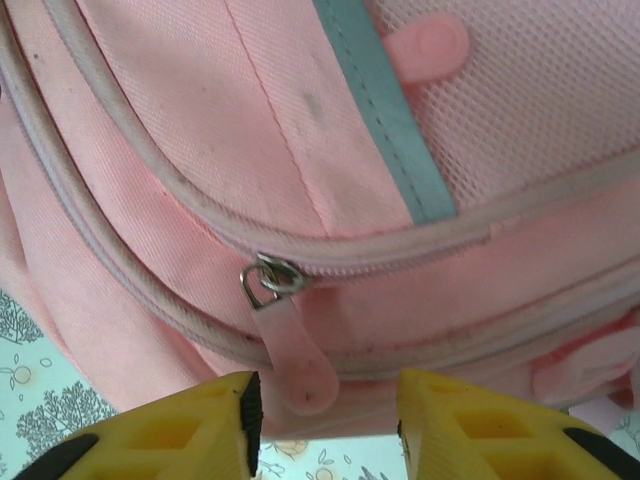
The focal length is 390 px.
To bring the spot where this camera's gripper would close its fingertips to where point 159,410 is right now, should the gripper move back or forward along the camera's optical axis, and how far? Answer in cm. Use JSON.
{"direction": "back", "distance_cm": 2.1}

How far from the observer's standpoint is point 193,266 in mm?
111

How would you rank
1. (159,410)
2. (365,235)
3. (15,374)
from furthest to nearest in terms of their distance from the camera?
(15,374) > (365,235) > (159,410)

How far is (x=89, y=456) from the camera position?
58mm

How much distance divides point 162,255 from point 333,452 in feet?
0.501

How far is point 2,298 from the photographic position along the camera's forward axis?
0.703ft

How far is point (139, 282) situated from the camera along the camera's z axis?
0.110 m

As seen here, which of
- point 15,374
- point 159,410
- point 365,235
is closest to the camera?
point 159,410

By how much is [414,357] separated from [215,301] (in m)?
0.056

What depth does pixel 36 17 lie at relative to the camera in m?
0.101

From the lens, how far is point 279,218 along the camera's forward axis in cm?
9.9

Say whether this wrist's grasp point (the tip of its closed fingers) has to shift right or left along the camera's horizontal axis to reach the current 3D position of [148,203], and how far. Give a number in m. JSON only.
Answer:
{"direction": "left", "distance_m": 0.051}

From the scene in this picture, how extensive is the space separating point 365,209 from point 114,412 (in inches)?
7.53

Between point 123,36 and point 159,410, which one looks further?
point 123,36

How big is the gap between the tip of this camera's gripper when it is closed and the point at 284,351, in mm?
15

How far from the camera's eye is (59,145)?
0.368 ft

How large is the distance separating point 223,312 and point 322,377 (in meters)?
0.035

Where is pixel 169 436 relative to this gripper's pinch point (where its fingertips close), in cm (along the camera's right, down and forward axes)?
(-3.0, 0.1, -2.1)

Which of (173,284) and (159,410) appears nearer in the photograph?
(159,410)

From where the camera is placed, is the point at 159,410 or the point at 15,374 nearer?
the point at 159,410

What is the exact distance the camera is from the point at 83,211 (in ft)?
0.365

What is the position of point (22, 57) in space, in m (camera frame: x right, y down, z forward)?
(-0.082, -0.050, 0.105)

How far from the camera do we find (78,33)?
0.306ft

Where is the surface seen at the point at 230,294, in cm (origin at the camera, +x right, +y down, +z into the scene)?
(-2.6, 1.5, 10.9)

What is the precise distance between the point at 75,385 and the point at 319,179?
19.8 centimetres

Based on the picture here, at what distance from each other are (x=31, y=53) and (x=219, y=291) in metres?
0.082

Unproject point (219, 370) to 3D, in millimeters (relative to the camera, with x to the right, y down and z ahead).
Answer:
(-30, 38, 112)
